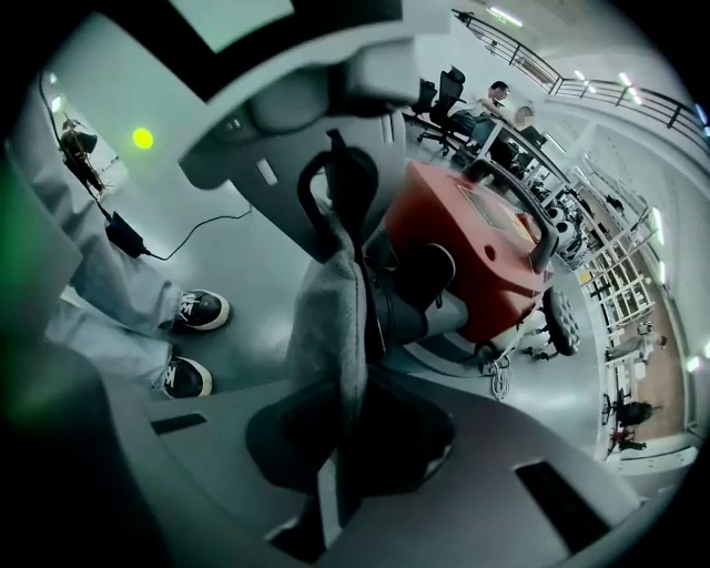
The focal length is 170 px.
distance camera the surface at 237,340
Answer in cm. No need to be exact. 39 cm
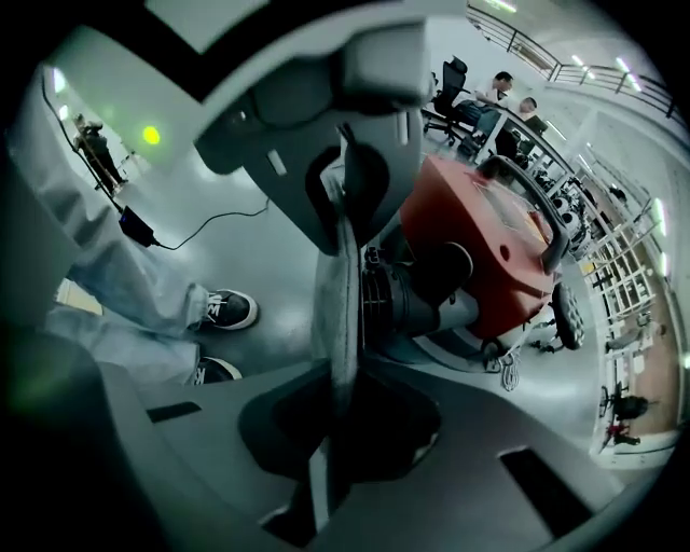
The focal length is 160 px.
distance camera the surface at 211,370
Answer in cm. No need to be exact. 32 cm
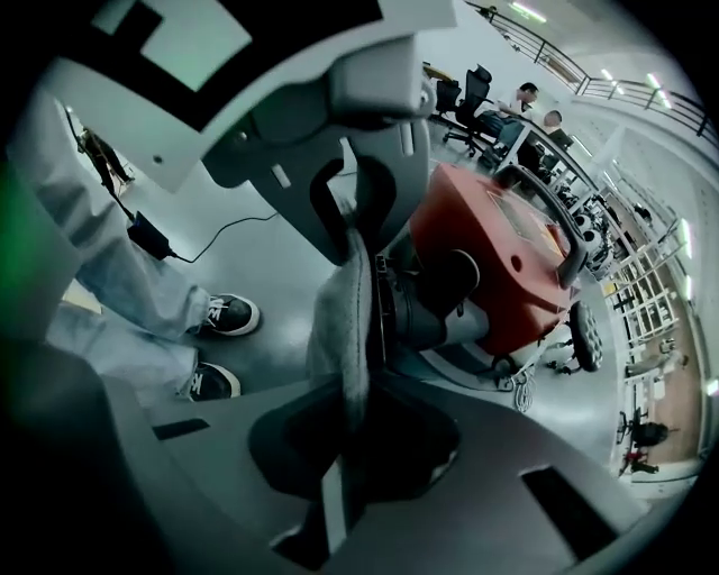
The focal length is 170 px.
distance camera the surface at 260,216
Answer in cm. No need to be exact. 60 cm
